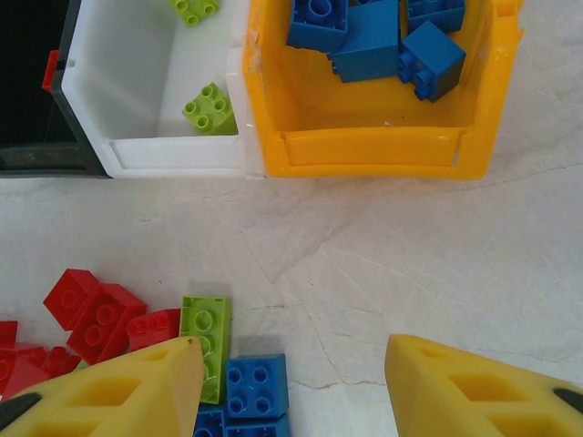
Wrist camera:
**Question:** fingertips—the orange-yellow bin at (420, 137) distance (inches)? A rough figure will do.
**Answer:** About 5 in.

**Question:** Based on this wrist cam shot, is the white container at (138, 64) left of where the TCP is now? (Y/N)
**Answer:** Y

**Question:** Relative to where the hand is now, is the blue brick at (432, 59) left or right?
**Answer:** Pretty sure it's right.

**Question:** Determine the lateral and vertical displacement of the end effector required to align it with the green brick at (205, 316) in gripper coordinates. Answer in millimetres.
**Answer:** Move 56 mm left and 88 mm down.

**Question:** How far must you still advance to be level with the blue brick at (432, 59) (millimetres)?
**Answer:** Approximately 148 mm.

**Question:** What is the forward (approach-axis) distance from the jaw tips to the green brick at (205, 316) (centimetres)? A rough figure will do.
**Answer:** Approximately 11 cm.

